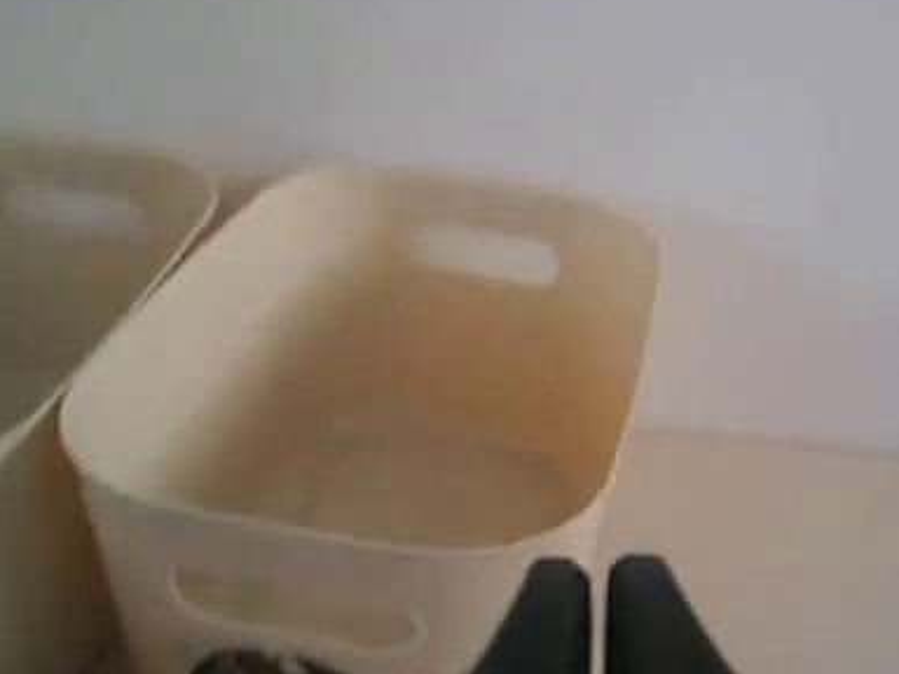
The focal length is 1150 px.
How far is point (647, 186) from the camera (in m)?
0.540
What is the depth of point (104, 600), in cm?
43.9
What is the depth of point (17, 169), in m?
0.545
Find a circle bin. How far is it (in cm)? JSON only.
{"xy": [371, 424], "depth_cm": 59.9}
